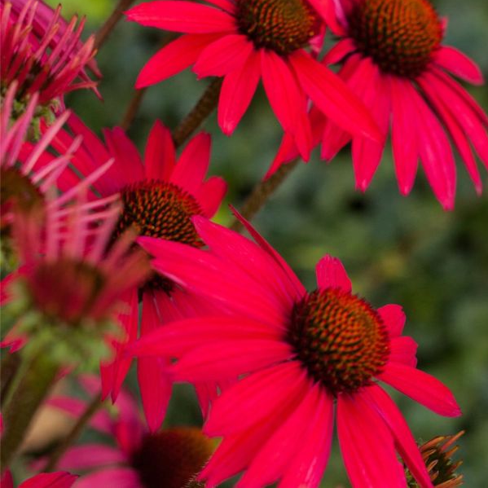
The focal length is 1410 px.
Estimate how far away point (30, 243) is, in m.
0.269
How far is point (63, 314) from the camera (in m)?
0.268
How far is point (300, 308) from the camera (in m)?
0.393
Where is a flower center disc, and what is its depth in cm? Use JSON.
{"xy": [338, 339], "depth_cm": 38.9}
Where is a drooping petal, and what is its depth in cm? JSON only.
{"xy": [287, 99], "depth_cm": 42.3}
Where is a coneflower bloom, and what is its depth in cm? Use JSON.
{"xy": [292, 367], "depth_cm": 37.5}
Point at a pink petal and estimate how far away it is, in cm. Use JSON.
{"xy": [200, 334], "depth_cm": 34.5}
